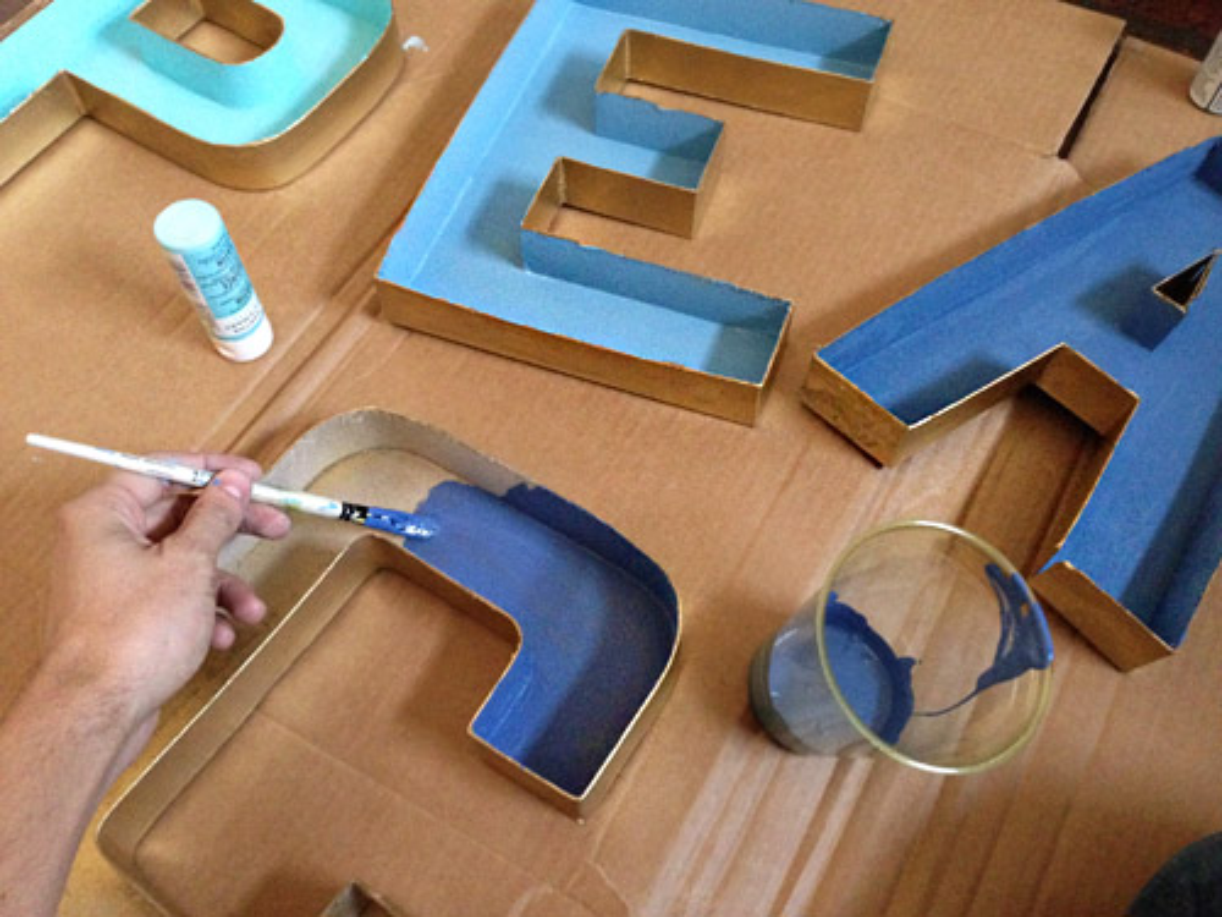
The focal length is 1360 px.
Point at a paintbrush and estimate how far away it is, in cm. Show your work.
Location: (255, 492)
Opposite edges: (25, 438), (436, 531)
Apparent size = sqrt((436 - 25)^2 + (531 - 438)^2) = 421 px
Physical size ≈ 17.5 cm
Distance = focal length * physical size / apparent size = 1360 * 17.5 / 421 = 56.5 cm
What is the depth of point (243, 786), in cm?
52.7
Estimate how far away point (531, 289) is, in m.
0.631
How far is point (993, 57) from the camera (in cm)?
70.6
